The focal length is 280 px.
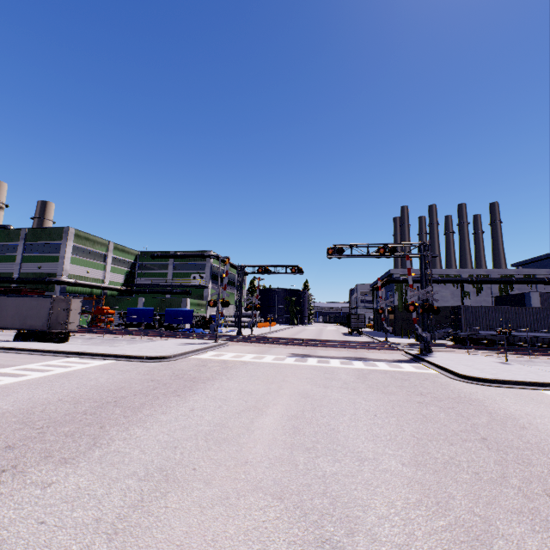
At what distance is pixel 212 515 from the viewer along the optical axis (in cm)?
376

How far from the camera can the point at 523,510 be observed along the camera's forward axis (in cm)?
405

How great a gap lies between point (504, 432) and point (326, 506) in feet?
19.2

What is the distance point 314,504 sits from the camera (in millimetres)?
4035

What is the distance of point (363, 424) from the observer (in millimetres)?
7215

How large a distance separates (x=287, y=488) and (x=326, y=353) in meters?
17.6

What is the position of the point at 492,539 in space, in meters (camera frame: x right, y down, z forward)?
(2.77, 3.36, 3.50)

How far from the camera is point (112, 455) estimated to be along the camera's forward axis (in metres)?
5.22

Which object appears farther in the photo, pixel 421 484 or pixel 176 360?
pixel 176 360

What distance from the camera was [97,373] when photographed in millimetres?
12055

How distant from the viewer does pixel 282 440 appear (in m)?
6.11

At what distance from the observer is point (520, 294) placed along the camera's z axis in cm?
3606

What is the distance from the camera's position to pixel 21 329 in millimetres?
21812

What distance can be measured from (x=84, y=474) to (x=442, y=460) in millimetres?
6563

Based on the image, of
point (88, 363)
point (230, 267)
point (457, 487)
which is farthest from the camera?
point (230, 267)

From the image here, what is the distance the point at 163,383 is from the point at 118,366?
4.66 m

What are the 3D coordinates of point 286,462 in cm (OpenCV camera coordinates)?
(22, 353, 518)

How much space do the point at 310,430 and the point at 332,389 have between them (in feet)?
13.6

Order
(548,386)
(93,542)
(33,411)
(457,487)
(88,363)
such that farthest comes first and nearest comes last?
(88,363), (548,386), (33,411), (457,487), (93,542)

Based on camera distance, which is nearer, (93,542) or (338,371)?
(93,542)

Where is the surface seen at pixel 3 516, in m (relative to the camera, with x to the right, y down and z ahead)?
(-3.58, 3.18, 3.62)

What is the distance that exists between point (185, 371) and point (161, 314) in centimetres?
3452
